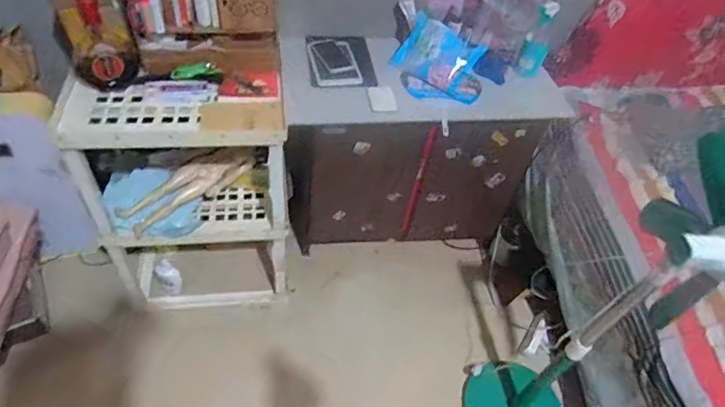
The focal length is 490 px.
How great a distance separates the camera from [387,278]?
69.26 inches

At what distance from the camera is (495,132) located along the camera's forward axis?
1.45 metres

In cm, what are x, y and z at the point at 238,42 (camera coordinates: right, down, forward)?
(-30.9, -39.9, 121.4)

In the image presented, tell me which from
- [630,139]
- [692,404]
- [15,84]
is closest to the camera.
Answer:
[692,404]

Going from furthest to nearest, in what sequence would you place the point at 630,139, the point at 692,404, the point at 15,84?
the point at 630,139 → the point at 15,84 → the point at 692,404

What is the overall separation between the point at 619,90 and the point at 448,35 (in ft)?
2.46

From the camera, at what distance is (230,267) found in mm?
2147

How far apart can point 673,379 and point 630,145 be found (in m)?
0.77

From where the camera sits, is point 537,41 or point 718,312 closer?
point 718,312

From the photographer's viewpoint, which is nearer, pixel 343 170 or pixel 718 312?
pixel 718 312

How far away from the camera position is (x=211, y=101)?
1.19 m

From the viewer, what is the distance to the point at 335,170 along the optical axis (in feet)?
4.79

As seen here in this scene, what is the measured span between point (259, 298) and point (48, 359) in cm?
62.2

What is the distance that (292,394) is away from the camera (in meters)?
1.49

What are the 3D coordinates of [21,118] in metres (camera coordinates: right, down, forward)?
(-0.928, -0.232, 1.317)

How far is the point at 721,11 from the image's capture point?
5.393ft

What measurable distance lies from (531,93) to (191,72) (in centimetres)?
99.0

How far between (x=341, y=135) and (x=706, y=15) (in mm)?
1295

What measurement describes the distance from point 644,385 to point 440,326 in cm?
62.6

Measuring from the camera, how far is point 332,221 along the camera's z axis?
5.320ft

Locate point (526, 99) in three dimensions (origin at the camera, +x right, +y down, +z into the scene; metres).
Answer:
(0.504, -0.320, 1.525)

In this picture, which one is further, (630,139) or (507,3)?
(630,139)

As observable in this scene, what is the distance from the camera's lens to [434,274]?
1.77m
